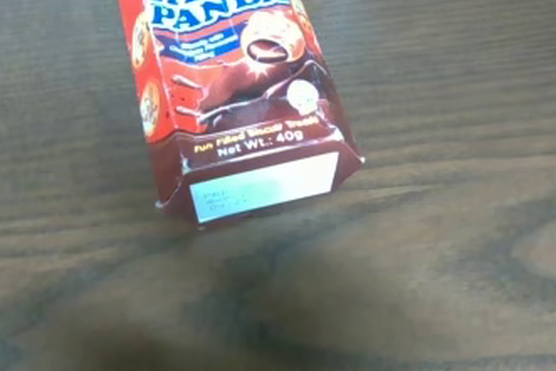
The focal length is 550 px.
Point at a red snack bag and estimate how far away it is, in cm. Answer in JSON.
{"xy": [244, 120], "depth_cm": 19.2}
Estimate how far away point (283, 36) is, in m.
0.203
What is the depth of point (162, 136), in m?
0.199
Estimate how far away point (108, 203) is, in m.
0.225
